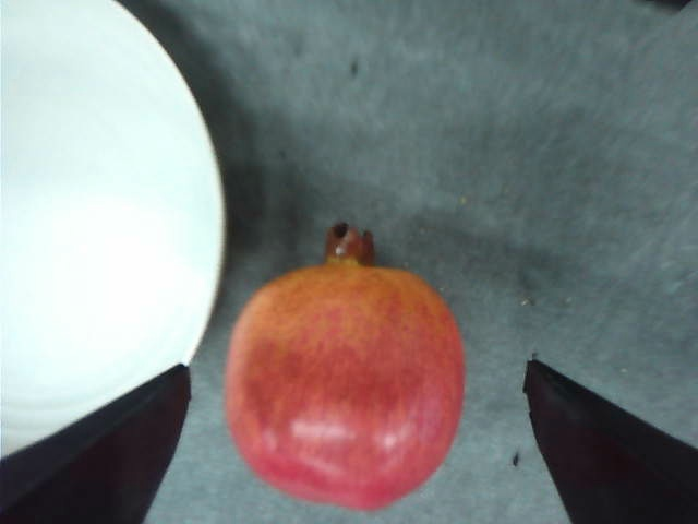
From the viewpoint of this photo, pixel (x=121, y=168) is 0.203 m away.
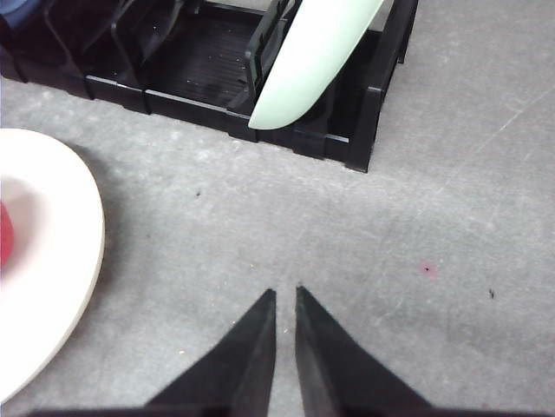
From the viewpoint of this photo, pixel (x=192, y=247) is 0.254 m away.
